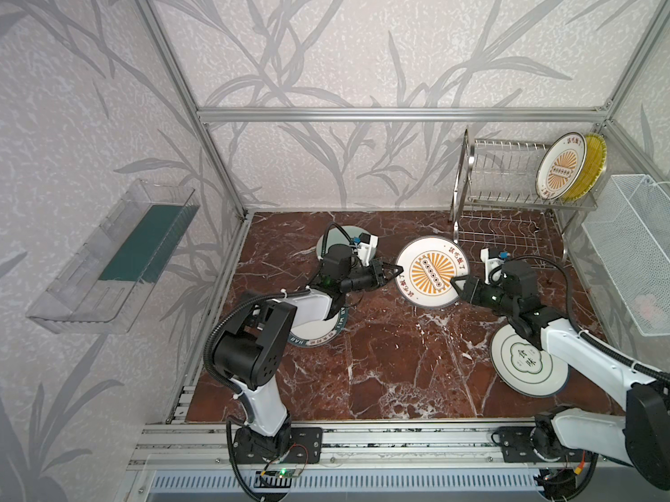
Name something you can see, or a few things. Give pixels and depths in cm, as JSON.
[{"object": "yellow grid plate", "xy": [596, 151], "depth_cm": 80.7}, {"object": "aluminium cage frame", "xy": [204, 115], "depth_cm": 96.1}]
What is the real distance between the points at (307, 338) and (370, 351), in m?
0.18
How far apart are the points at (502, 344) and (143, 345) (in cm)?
90.6
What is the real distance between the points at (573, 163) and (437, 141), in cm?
41.0
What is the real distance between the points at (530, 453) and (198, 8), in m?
1.28
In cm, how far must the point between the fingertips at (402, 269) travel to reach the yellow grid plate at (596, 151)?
56.3
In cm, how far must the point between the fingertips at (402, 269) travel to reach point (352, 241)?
15.4
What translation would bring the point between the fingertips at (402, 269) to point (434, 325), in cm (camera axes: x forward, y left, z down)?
6.0, -9.5, 16.7
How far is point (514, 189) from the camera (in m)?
1.23
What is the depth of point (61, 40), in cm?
58.5
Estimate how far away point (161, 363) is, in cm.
84.7
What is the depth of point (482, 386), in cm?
84.1
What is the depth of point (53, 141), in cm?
56.3
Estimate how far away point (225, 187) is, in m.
1.14
